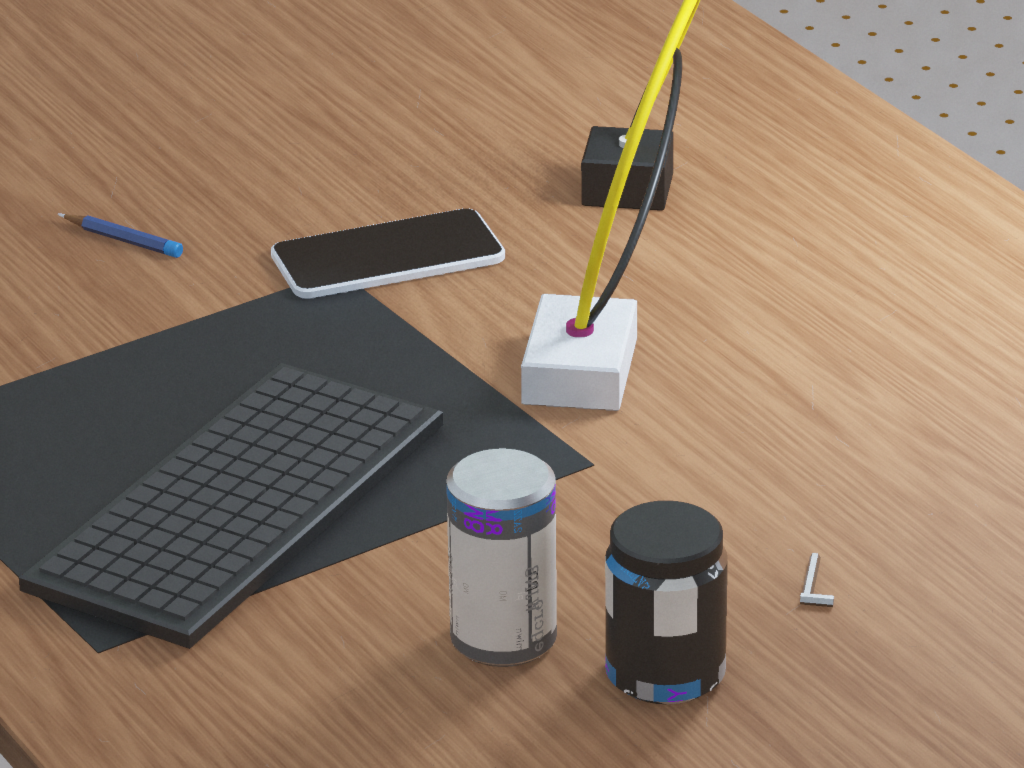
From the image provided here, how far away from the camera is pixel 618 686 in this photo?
254.3 centimetres

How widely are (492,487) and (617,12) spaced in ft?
2.966

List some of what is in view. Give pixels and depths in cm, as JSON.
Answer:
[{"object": "pencil", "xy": [126, 234], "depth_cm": 303.1}, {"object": "hex key", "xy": [810, 585], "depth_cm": 263.7}]

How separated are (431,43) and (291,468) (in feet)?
2.145

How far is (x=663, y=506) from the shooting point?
8.308 feet

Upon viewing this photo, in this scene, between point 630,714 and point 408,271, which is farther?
point 408,271

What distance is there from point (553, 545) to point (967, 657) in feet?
0.871

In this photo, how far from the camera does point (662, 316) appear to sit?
293.7 cm

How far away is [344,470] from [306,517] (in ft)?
0.184

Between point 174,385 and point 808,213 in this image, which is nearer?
point 174,385

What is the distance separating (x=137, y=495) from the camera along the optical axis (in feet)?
8.905

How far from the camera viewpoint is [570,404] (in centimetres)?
283.1

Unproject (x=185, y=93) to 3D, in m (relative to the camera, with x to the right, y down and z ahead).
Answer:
(-0.252, -0.224, 3.238)

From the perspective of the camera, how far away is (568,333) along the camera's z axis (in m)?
2.851

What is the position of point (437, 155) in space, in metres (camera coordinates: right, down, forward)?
(-0.056, -0.171, 3.146)

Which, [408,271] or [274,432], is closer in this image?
[274,432]

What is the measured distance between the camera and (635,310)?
113.69 inches

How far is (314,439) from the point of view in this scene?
2770mm
